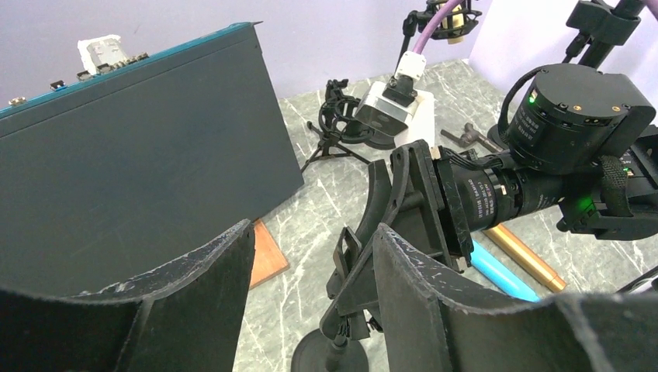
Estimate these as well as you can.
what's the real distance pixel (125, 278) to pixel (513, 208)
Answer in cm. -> ~48.1 cm.
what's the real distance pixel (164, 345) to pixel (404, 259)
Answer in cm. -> ~6.6 cm.
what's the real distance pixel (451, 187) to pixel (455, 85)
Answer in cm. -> ~80.1 cm.
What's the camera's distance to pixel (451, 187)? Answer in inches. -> ~9.0 in.
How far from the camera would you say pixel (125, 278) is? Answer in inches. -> ~18.0 in.
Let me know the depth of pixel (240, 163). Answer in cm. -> ~52.9 cm.
